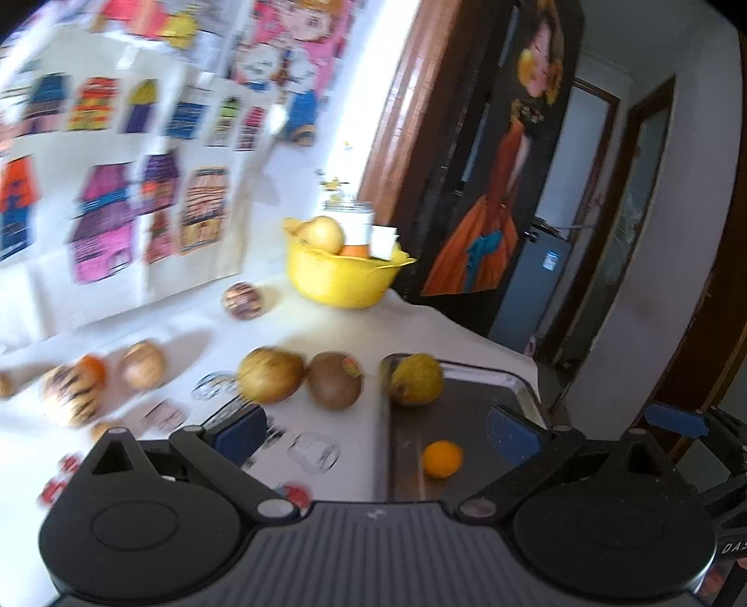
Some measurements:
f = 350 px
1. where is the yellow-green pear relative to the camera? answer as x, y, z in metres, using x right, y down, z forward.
[0.039, 0.056, 0.349]
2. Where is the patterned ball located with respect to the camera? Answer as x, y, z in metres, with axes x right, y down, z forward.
[-0.165, -0.028, 0.407]
